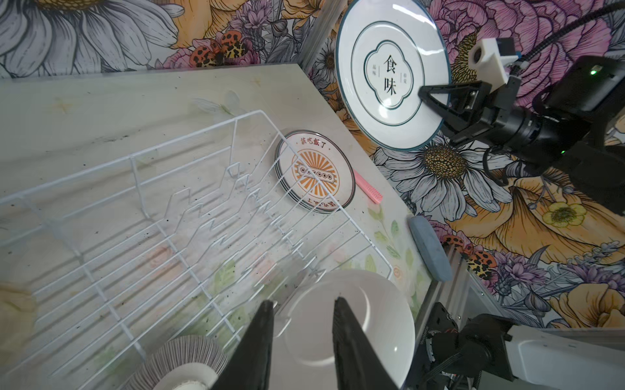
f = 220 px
**Question:** The point at column 561, row 314 or the white plate at pixel column 388, row 319: which one is farther away from the camera?
**Answer:** The point at column 561, row 314.

**Question:** Estimate how far from the lens the point at column 515, row 123 is.
**Answer:** ~11.6 in.

**Question:** What distance separates the point at column 542, row 112 from the camera?
**Answer:** ~11.8 in.

**Question:** Is the point at column 187, row 101 more in the foreground than the point at column 484, row 270?
**Answer:** Yes.

**Question:** The point at column 77, row 100 — depth?
**Answer:** ~13.8 in.

**Question:** How far is the white plate at pixel column 388, row 319 located from the point at column 64, row 49?
**Answer:** ~23.5 in.

